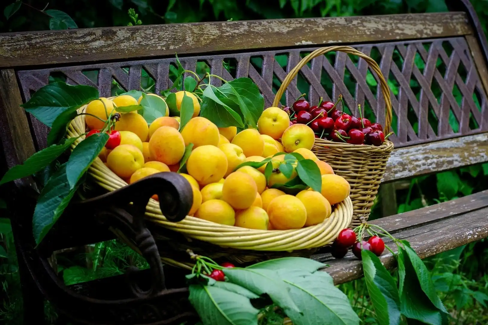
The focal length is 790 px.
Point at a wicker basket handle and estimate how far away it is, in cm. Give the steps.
Position in the image: (346, 50)
Endpoints: (293, 68), (389, 88)
Apparent size = √((389 - 293)² + (88 - 68)²) = 98 px
True size ≈ 15.0 cm
Depth = focal length × true size / apparent size = 790 × 15.0 / 98 = 120.9 cm
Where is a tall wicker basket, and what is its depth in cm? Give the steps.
Position in the image: (350, 155)
Endpoints: (325, 48), (367, 218)
Apparent size = √((367 - 325)² + (218 - 48)²) = 175 px
True size ≈ 25.8 cm
Depth = focal length × true size / apparent size = 790 × 25.8 / 175 = 116.5 cm
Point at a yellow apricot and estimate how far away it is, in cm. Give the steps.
Position in the image: (287, 213)
Endpoints: (267, 208), (305, 217)
Apparent size = √((305 - 267)² + (217 - 208)²) = 39 px
True size ≈ 4.8 cm
Depth = focal length × true size / apparent size = 790 × 4.8 / 39 = 97.2 cm
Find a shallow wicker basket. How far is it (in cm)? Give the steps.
Position in the image: (218, 233)
Endpoints: (66, 136), (313, 251)
Apparent size = √((313 - 66)² + (251 - 136)²) = 272 px
True size ≈ 32.4 cm
Depth = focal length × true size / apparent size = 790 × 32.4 / 272 = 94.1 cm
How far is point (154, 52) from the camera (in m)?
1.24
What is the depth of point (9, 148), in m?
1.06
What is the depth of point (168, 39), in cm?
125.7
